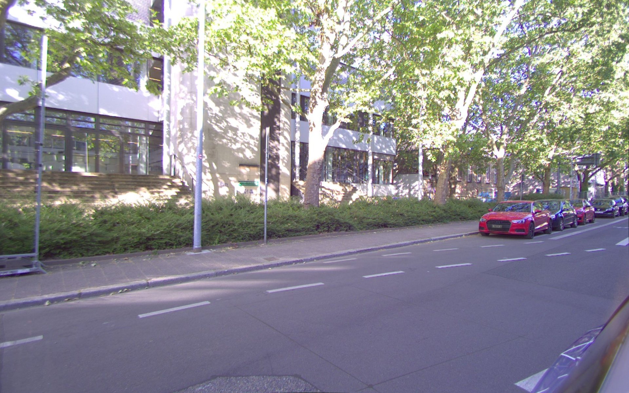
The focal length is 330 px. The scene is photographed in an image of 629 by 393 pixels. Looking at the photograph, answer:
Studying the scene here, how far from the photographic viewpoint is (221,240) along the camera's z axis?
28.7 ft

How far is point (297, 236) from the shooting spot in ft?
33.3

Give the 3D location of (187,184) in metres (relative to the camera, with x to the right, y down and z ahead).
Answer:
(-6.24, -0.41, 16.57)

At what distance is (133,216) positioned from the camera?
7.92m

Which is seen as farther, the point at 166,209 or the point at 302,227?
the point at 302,227

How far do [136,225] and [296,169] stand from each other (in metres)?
14.2

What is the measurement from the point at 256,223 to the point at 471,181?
166 ft

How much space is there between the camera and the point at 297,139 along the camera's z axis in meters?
21.5

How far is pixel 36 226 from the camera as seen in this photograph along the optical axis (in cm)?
657

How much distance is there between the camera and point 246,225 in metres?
9.31

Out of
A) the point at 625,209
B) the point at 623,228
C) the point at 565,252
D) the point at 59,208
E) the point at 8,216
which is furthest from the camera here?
the point at 625,209

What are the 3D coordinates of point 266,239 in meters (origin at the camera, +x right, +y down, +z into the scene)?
(-1.25, 1.31, 9.41)

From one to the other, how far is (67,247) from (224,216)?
360cm

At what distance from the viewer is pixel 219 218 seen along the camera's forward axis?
9166 mm

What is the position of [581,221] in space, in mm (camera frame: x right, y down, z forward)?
(16436, 1690, 19696)

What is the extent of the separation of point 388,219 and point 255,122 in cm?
938

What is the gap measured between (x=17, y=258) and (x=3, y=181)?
845 cm

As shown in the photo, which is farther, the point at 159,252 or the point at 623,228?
the point at 623,228

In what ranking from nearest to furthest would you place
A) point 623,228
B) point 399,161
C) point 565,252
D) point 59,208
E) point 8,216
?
point 8,216 < point 59,208 < point 565,252 < point 623,228 < point 399,161

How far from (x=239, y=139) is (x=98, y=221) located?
1048 centimetres

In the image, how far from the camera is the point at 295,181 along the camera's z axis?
21013 mm

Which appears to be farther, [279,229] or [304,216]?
[304,216]

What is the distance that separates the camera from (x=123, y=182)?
1428cm
